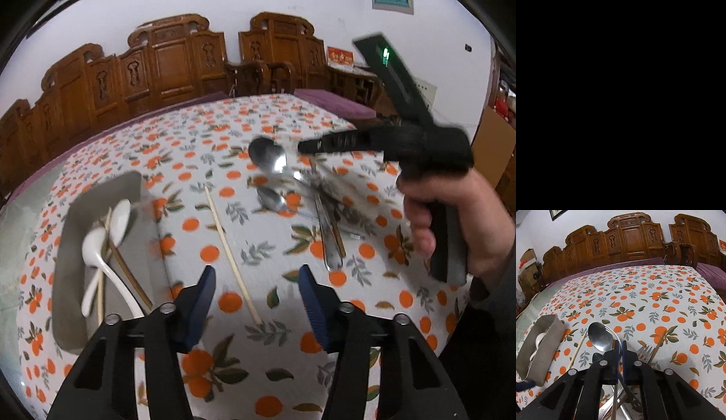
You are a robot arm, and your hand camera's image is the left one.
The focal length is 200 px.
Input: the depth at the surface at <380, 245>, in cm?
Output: Close to 20.4 centimeters.
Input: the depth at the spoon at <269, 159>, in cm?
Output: Close to 22.5 centimeters.
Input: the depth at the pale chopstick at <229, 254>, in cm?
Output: Close to 20.0 centimeters.
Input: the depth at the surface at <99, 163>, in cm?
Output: Close to 35.0 centimeters.
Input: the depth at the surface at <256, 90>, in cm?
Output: Close to 74.7 centimeters.
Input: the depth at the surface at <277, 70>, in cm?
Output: Close to 75.7 centimeters.
